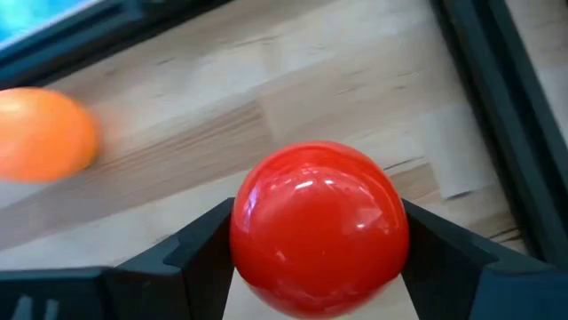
At what distance from the camera does pixel (286, 120) appear? (Unit: cm)
16.0

For this image, is the camera closer to pixel (470, 66) or not, when compared with pixel (352, 52)? Yes or no?
yes

Less than 9 centimetres between the lens and pixel (287, 47)? Yes or no?
no

For this image, determine the depth of pixel (460, 16). (Unit: cm)
13.1

I want to know how far pixel (287, 47) is from pixel (352, 52). (Unit: cm)
3.6

